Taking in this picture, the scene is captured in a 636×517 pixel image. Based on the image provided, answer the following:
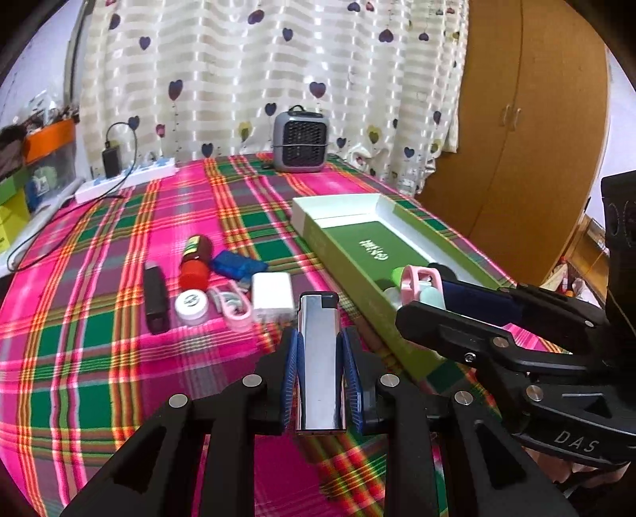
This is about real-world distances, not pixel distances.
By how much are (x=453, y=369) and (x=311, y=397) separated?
5.71 inches

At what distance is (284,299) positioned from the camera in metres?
0.191

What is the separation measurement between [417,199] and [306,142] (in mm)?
869

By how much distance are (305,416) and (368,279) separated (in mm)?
129

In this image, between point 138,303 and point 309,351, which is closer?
point 309,351

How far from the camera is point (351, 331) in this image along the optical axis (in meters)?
0.112

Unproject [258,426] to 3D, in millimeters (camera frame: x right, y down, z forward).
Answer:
(-19, 50, 65)

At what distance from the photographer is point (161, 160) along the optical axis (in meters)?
0.441

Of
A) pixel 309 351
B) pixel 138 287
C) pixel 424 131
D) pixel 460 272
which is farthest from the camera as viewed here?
pixel 424 131

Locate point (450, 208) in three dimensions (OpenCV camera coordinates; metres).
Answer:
(0.613, -0.286, 0.978)

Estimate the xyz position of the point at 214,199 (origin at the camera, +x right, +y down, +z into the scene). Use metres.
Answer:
(-0.164, -0.114, 0.355)

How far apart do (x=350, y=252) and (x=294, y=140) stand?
0.297 meters

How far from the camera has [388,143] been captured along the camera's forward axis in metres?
0.832

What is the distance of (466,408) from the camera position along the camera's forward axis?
0.186 ft

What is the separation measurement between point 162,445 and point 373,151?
1024 millimetres

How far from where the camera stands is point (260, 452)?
115 mm

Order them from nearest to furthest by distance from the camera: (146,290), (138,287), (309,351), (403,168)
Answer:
(309,351)
(146,290)
(138,287)
(403,168)

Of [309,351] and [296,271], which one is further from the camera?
[296,271]

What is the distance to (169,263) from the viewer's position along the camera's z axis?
231 millimetres

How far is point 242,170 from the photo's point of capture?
47.7 centimetres

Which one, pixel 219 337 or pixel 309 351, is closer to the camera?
pixel 309 351

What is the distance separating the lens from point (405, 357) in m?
0.172

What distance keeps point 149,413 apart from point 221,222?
24.7 centimetres
